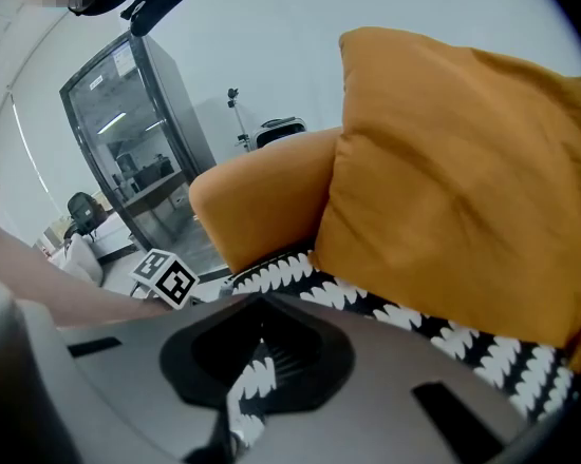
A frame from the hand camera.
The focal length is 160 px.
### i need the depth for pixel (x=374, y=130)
13.3 cm

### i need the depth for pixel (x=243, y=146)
81.1 cm

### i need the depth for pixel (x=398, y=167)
12.6 cm

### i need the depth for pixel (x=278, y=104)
79.9 cm

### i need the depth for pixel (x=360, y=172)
15.4 cm

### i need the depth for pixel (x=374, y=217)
15.0 cm

